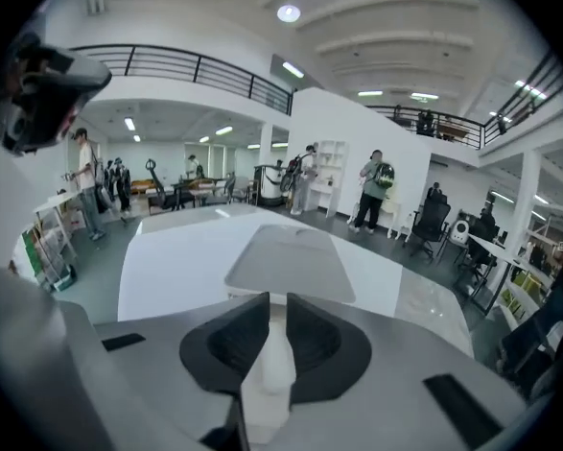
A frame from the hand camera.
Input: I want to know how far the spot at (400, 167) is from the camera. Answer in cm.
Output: 258.7
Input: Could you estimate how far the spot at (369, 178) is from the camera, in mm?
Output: 2599
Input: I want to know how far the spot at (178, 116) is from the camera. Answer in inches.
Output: 129.5
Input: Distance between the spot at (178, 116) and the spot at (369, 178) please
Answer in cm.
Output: 556.2
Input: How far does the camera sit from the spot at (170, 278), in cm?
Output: 30.7
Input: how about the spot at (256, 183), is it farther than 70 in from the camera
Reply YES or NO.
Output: YES
